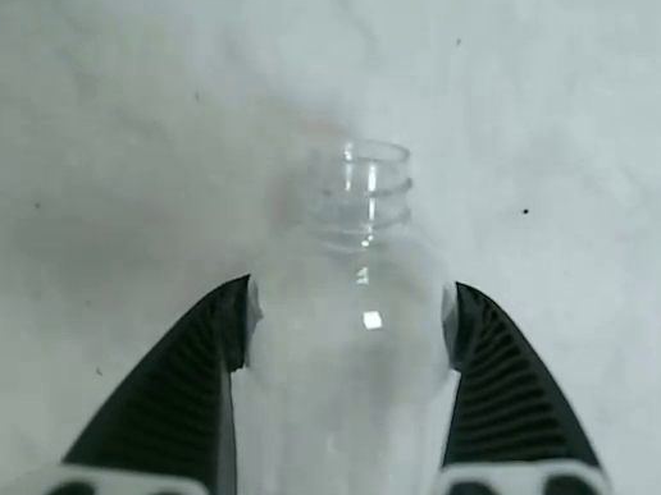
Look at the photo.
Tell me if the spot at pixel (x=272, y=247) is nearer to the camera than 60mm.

Nope.

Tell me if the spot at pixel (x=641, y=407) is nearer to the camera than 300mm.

Yep.

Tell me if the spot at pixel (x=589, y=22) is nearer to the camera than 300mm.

Yep.

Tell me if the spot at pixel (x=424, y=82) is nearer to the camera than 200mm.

Yep.

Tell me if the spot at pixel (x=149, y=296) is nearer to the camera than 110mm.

Nope.

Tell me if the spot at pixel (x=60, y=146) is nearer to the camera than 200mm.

Yep.

